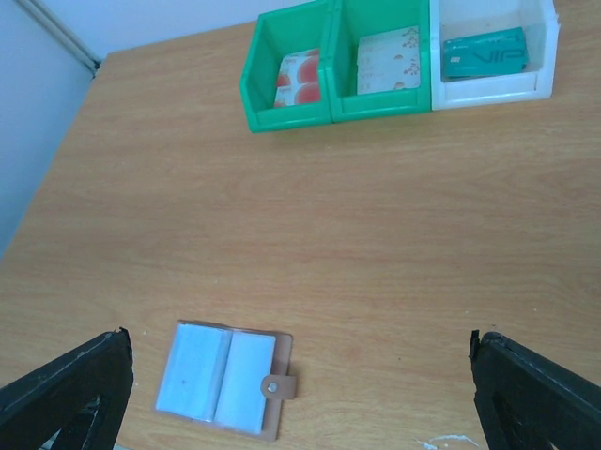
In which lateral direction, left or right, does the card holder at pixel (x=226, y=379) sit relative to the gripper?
left
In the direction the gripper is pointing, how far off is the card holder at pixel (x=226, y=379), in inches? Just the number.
8.2
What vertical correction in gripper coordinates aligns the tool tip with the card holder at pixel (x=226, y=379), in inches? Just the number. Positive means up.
-9.8
